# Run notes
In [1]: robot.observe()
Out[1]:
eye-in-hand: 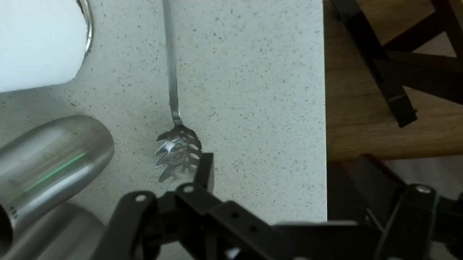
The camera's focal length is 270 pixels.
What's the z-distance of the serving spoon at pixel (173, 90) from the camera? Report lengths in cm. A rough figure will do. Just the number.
30
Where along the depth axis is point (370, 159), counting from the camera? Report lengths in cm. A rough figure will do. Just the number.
14
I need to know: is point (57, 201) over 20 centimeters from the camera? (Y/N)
Y
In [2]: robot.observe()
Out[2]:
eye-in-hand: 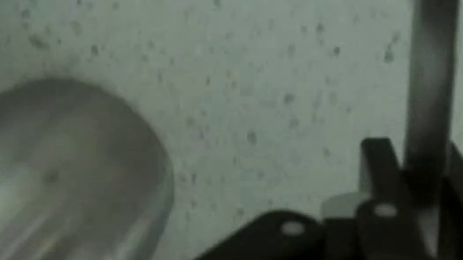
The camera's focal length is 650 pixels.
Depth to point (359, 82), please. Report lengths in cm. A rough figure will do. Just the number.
21
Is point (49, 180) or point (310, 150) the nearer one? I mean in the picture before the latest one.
point (49, 180)
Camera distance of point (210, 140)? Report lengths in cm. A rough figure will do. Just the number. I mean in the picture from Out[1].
34
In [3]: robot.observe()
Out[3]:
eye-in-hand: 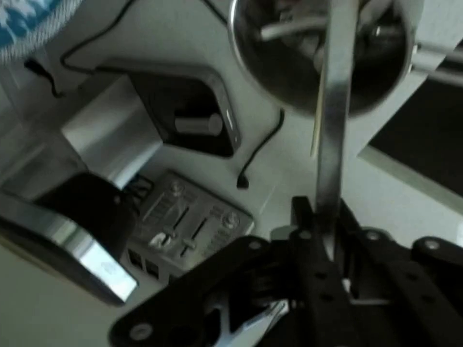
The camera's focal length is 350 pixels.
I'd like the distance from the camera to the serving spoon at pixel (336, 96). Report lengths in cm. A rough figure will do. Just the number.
13
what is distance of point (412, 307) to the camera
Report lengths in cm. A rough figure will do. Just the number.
8
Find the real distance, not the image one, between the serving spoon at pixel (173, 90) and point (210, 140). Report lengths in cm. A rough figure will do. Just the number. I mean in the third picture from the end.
8
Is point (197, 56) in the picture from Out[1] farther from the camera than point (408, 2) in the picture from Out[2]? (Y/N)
Y
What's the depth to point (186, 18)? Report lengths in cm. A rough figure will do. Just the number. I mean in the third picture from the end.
30
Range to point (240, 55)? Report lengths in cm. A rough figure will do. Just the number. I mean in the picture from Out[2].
21
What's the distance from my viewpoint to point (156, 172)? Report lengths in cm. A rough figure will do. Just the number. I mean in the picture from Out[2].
23
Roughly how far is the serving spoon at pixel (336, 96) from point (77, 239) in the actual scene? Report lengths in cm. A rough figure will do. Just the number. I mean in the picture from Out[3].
39
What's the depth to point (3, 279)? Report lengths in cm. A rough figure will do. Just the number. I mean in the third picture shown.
94
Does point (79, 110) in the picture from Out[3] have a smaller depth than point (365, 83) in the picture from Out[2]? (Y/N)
N
